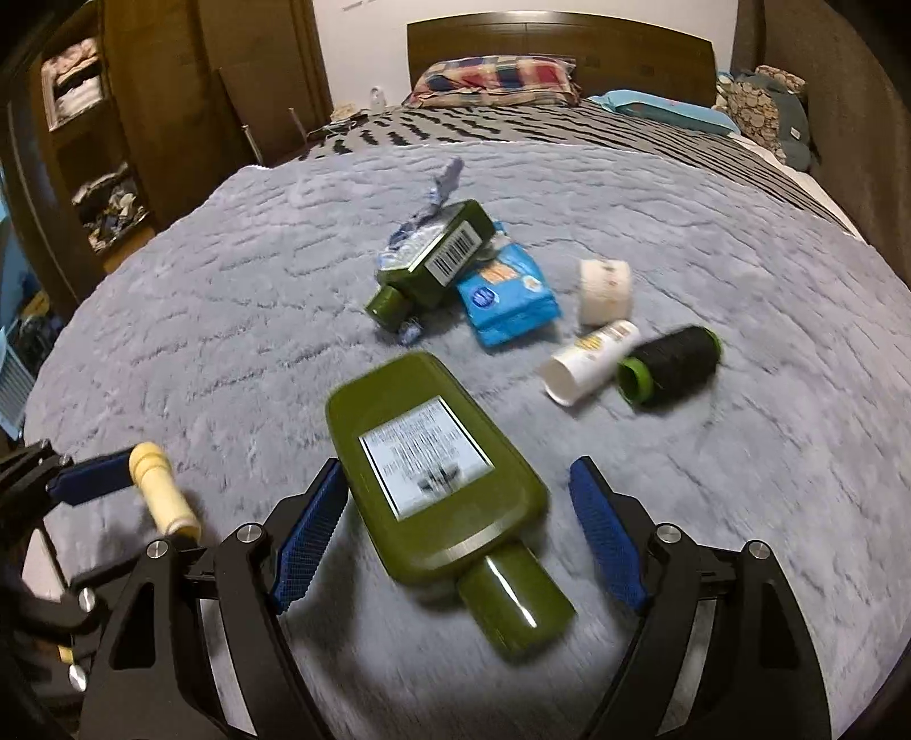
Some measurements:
For the white cup to be centred across the width of the image, it must move to the left.
To place the green flat bottle at the white cup, the robot would have to move it horizontally to the right in the image.
As the camera sees it, getting the blue packet near column 506, row 296 to the black spool near column 672, row 364 takes a move of 6.4 cm right, 3.3 cm down and 4.1 cm back.
